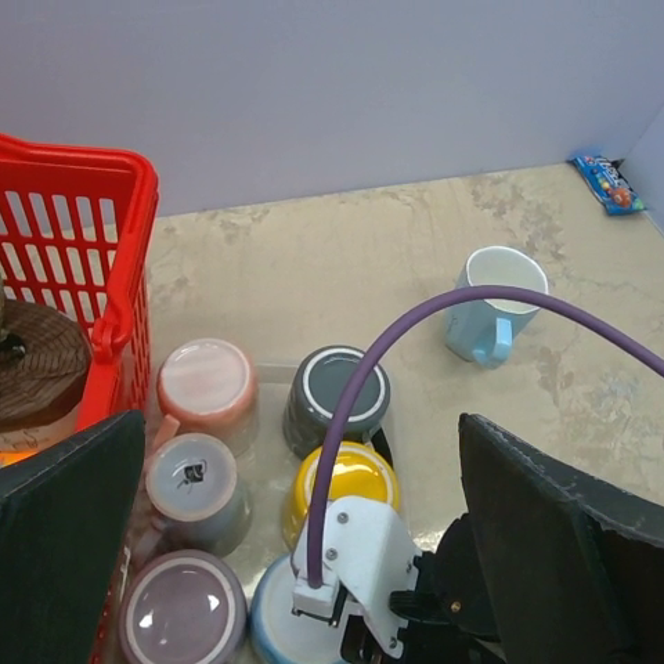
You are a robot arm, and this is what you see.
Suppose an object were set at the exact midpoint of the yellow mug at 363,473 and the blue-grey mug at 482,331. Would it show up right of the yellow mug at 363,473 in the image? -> Yes
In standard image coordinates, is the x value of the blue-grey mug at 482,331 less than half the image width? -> No
